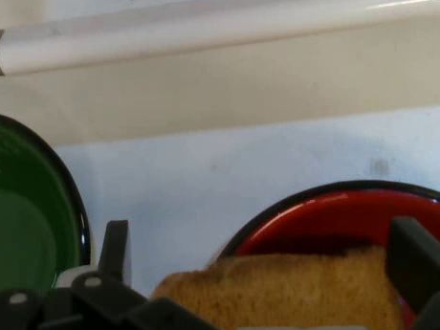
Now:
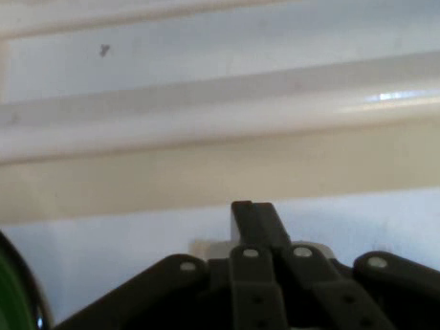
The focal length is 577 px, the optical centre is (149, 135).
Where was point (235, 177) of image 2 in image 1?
[249, 103]
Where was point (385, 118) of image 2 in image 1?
[356, 21]
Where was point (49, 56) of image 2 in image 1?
[86, 0]
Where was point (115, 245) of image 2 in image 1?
[142, 162]
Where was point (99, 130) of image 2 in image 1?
[122, 37]
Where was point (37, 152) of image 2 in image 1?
[73, 58]
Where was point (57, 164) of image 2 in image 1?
[93, 93]
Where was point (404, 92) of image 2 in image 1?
out of view
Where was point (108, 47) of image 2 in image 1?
out of view
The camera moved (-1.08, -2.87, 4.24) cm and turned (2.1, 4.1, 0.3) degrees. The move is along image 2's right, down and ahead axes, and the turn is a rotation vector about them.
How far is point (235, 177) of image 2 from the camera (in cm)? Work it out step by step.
Same point in image 1: (249, 103)
Lens distortion: small
Corrected for the turn = (249, 103) rotated by (-2.1, -4.1, -0.3) degrees = (207, 124)
Parallax in y = 124 - 177 = -53 px
Pixels from centre = 124 - 135 = -11 px
Depth = (focal length * move down - pixels from centre * move ahead) / parallax = (577 * (-2.87) - (-11) * 4.24) / (-53) = (-1655.99 - (-46.64)) / (-53) = -1609.35 / (-53) = 30.4 cm
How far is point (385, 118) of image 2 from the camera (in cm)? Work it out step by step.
Same point in image 1: (356, 21)
Lens distortion: small
Corrected for the turn = (356, 21) rotated by (-2.1, -4.1, -0.3) degrees = (309, 44)
Parallax in x = 309 - 385 = -76 px
Pixels from centre = 309 - 149 = 160 px
Depth = (focal length * move right - pixels from centre * move ahead) / parallax = (577 * (-1.08) - 160 * 4.24) / (-76) = (-623.16 - 678.4) / (-76) = -1301.56 / (-76) = 17.1 cm
